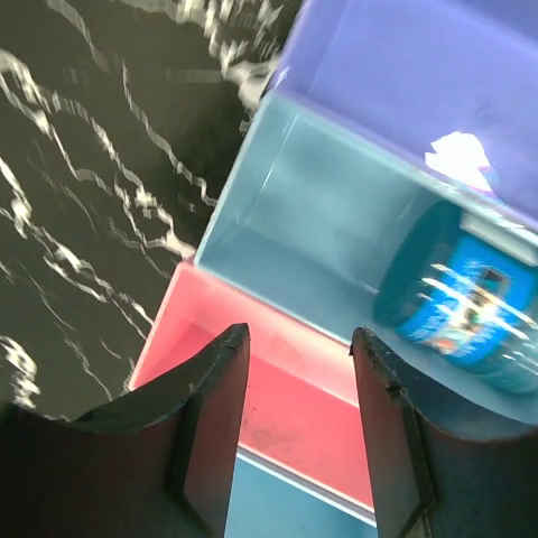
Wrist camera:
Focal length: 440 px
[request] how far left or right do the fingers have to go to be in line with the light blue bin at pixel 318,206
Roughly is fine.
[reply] 8 mm to the right.
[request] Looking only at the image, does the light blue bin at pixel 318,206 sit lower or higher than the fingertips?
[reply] Higher.
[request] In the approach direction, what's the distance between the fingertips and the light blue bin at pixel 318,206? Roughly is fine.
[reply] 95 mm.
